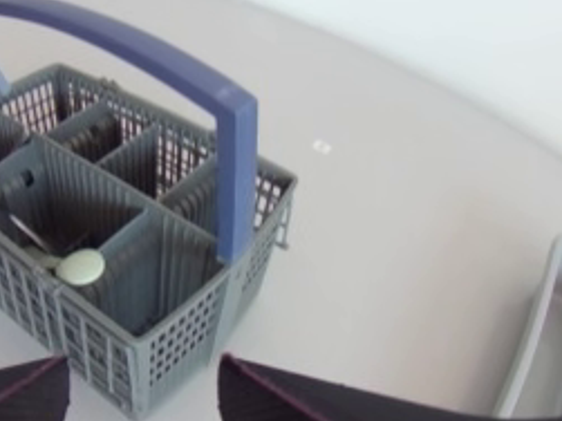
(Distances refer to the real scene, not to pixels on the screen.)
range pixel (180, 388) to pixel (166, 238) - 4.2in
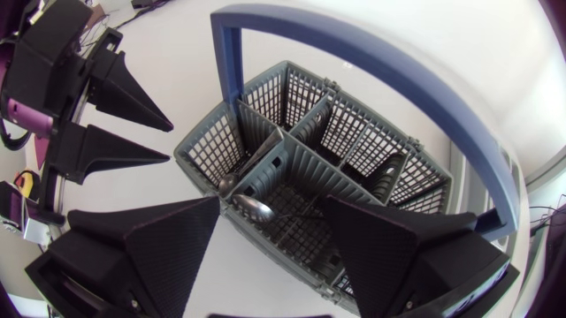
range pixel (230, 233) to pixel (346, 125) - 7.5in
